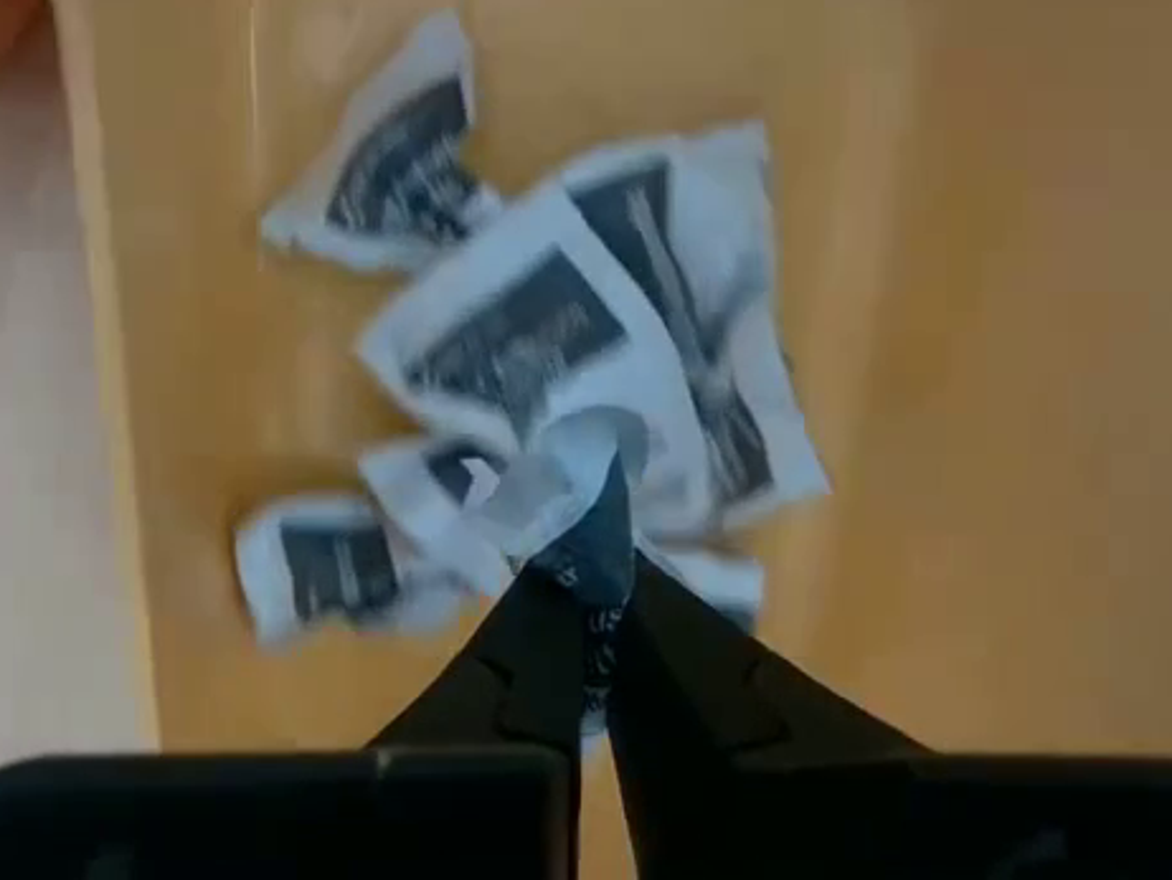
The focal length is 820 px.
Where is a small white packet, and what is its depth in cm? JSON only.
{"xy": [389, 204], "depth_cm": 13.3}
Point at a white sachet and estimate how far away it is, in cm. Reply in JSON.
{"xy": [328, 564], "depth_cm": 15.3}
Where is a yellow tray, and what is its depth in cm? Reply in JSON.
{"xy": [1038, 117], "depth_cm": 12.1}
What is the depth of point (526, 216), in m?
0.12
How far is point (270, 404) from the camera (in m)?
0.14
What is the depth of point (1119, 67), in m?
0.11
